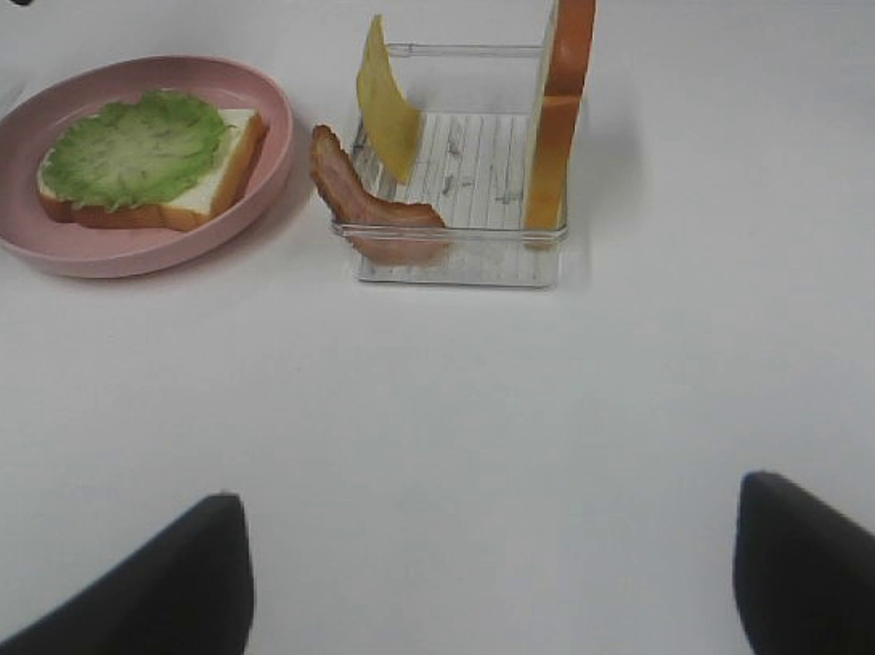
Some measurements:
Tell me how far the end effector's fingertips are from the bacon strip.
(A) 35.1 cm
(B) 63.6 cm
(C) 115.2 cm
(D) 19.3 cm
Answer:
(A)
